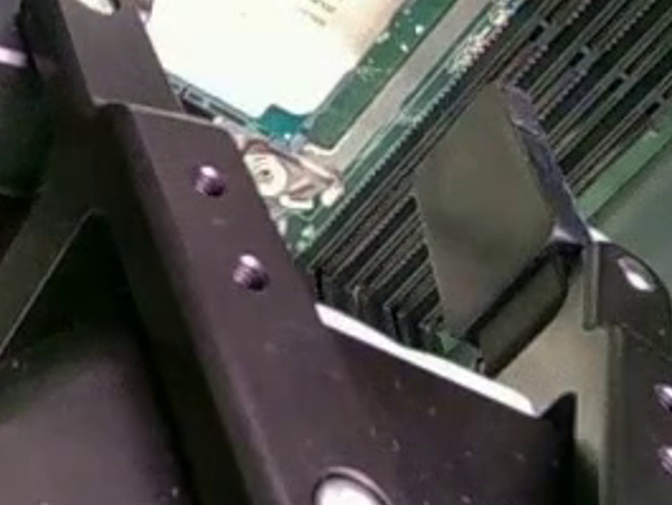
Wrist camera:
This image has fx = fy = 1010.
Which is farther from the spot the photo was taken from, the point at column 376, row 435 or the point at column 201, row 85? Answer in a sentence.

Between the point at column 376, row 435 and the point at column 201, row 85, the object deeper in the scene is the point at column 201, row 85.

Which is farther from the spot the photo was taken from, the point at column 226, row 399 or the point at column 244, row 135? Answer in a sentence.

Between the point at column 226, row 399 and the point at column 244, row 135, the object deeper in the scene is the point at column 244, row 135.

Which is farther from the spot the photo was taken from, the point at column 564, row 67 or the point at column 168, row 133? Answer in a sentence.

Between the point at column 564, row 67 and the point at column 168, row 133, the object deeper in the scene is the point at column 564, row 67.

Estimate depth: the point at column 242, row 323. Answer in a sentence.

The camera sees the point at column 242, row 323 at a depth of 0.073 meters.

